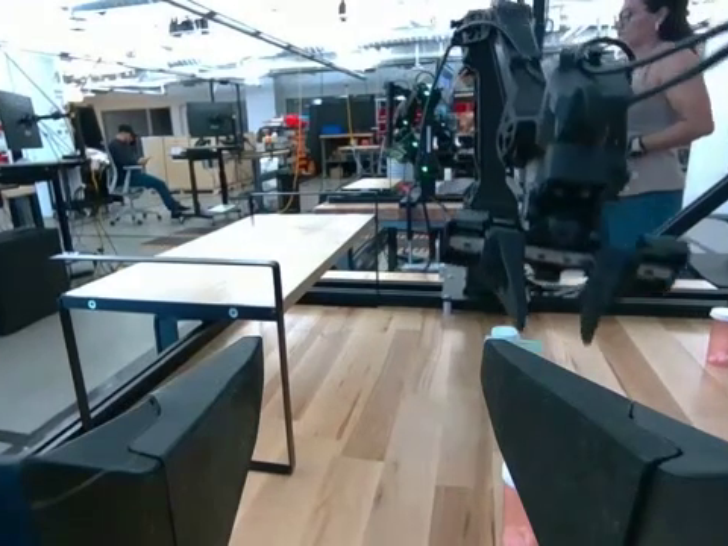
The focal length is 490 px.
1. How far away from the viewer does pixel (184, 285) sit, in meters? Digits only.
0.41
2. Measure pixel (184, 285) to pixel (105, 62), straight line. I need it in meters. Digits only.
4.42
3. which is deeper pixel (372, 466) or pixel (172, 197)
pixel (172, 197)
4. How long would a straight line from pixel (175, 37) to pixel (689, 342) be, in meters? Digits only.
4.33
